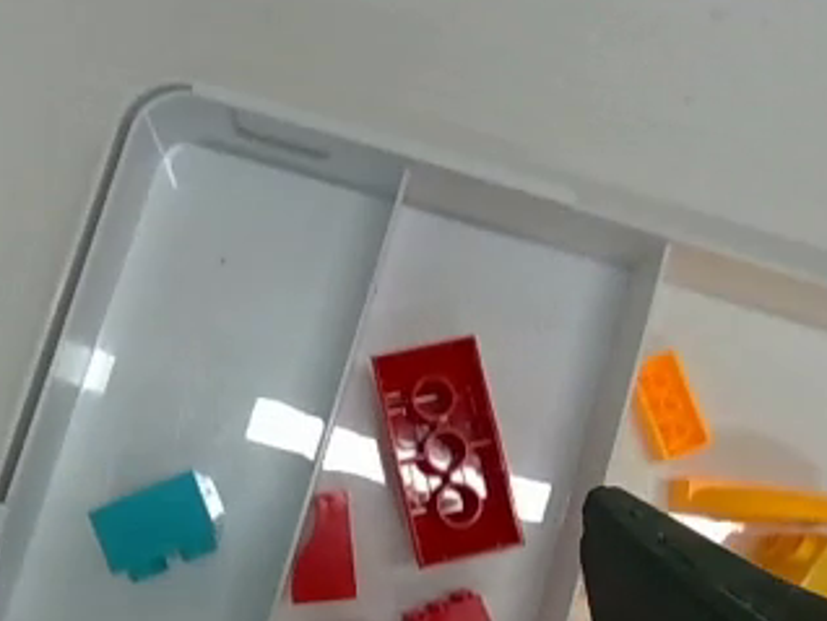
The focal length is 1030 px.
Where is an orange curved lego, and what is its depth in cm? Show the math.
Pixel: (674, 427)
Edge pixels: (649, 359), (685, 454)
Size in the image = sqrt((685 - 649)^2 + (454 - 359)^2) = 102 px
Actual size ≈ 3.1 cm
Depth = focal length * actual size / size in the image = 1030 * 3.1 / 102 = 31.3 cm
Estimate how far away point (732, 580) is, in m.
0.105
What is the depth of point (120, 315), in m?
0.327
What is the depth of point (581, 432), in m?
0.323
